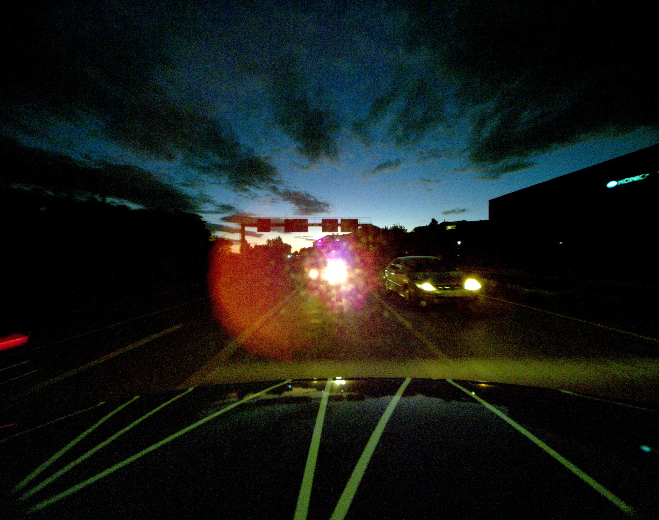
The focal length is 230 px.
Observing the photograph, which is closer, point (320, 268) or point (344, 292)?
point (344, 292)

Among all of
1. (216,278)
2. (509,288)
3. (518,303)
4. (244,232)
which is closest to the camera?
(518,303)

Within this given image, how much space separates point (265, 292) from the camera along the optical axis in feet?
38.9

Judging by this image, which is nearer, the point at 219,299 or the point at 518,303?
the point at 518,303

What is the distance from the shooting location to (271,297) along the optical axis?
1012cm

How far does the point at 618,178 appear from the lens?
3516 cm

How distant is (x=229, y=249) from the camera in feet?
123

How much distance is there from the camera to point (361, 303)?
26.8 ft

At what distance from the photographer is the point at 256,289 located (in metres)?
12.9

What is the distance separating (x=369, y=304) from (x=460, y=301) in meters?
2.82

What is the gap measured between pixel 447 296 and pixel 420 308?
1.31m

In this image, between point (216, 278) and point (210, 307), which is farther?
point (216, 278)

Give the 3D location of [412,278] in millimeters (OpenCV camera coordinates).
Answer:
(2428, 460, 6888)

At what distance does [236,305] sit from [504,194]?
223 ft

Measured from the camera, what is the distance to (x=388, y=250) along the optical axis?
6701cm

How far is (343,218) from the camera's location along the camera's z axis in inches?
1548

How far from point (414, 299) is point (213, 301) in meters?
7.94

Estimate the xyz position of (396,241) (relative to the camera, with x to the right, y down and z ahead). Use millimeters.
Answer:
(19626, -6313, 68985)

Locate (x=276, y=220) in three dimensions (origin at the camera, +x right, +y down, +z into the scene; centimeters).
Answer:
(-898, -704, 3848)

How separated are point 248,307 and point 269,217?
3239 centimetres

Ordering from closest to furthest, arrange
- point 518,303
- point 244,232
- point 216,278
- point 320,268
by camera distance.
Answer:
point 518,303
point 320,268
point 216,278
point 244,232

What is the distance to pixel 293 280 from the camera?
17142mm

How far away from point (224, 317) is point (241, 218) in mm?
34495
